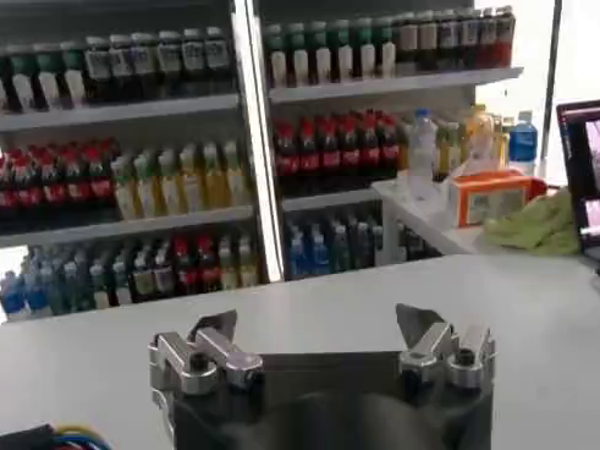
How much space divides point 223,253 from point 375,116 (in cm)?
74.1

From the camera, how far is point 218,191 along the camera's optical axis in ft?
4.450

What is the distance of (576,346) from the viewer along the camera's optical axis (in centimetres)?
43.9

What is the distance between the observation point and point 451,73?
4.498 ft

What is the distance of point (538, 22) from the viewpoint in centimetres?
182.0

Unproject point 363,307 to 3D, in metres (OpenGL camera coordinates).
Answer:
(0.089, -0.115, -0.560)

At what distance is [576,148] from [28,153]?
155.4cm

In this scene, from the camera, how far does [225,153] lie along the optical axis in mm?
1329

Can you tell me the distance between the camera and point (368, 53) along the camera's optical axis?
1.320 metres

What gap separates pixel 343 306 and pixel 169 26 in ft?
4.484

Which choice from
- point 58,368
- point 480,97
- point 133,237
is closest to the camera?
point 58,368

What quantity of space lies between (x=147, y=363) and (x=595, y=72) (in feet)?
8.263

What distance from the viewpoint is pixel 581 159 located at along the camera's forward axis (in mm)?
647

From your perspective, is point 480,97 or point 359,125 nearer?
point 359,125

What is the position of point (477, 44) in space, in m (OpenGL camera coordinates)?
(0.606, 0.614, -1.369)

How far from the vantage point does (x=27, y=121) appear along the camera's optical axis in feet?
4.005

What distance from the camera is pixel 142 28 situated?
58.60 inches

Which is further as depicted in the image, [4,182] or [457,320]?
[4,182]

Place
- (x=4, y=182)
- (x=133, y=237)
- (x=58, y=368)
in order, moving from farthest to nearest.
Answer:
(x=133, y=237), (x=4, y=182), (x=58, y=368)

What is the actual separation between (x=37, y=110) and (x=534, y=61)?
2.037 metres

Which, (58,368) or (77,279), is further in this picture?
(77,279)

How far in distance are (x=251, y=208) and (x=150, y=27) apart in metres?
0.776

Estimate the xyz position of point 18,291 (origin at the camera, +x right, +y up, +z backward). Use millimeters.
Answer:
(-937, -222, -1353)
